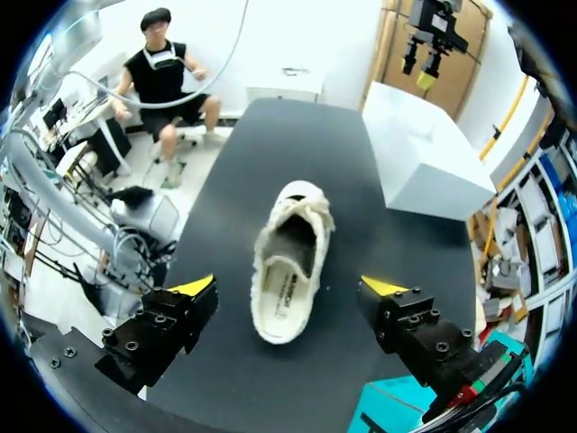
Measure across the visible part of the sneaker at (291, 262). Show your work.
Physical span ≈ 8.2 cm
Endpoints: (254, 253), (321, 270)
Apparent span = √((321 - 254)² + (270 - 253)²) = 69 px
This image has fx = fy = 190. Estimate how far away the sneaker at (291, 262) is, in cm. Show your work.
Distance = focal length × physical span / apparent span = 190 × 8.2 / 69 = 22.6 cm
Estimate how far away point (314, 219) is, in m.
0.254
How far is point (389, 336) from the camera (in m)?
0.061
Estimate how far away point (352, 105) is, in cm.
128.8
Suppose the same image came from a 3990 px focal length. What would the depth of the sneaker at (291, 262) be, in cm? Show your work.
Distance = focal length × physical span / apparent span = 3990 × 8.2 / 69 = 474.2 cm
